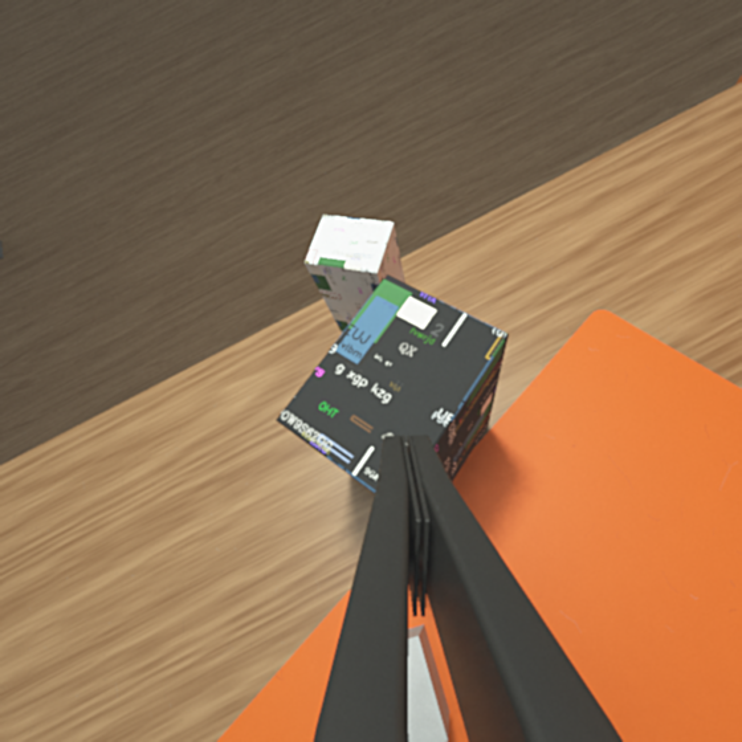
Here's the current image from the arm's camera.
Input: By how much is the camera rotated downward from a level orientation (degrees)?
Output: 65 degrees
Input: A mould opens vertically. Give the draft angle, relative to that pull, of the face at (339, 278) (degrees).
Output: 0 degrees
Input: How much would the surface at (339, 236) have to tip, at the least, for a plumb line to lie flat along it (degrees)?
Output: 90 degrees
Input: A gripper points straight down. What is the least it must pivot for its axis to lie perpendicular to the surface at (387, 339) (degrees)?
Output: 0 degrees
